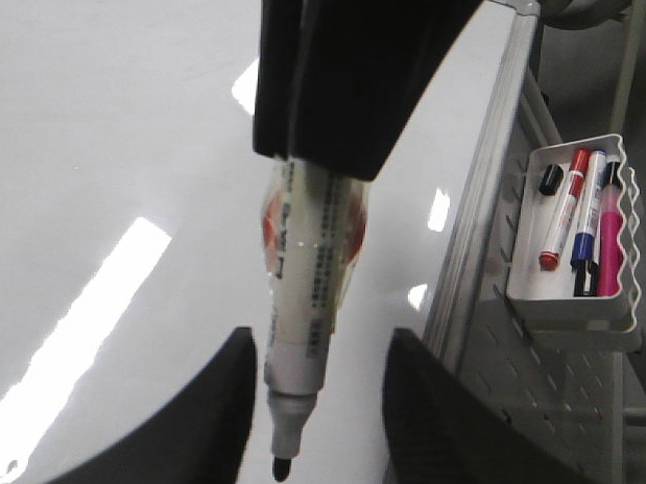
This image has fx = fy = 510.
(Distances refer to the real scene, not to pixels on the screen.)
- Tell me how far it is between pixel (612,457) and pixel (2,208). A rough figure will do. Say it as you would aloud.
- sixty-one centimetres
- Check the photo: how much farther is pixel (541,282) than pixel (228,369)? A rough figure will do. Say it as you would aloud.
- thirty-four centimetres
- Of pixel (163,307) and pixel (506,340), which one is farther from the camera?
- pixel (506,340)
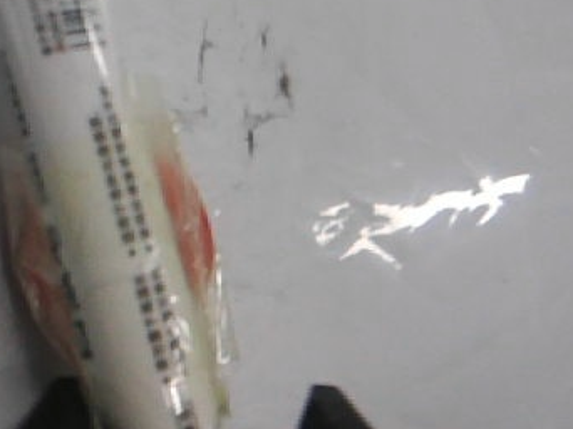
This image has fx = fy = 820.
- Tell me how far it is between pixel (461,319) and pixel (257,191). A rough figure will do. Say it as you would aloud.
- five centimetres
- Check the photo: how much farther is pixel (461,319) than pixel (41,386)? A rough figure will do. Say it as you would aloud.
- four centimetres
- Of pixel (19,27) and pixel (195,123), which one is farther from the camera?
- pixel (195,123)
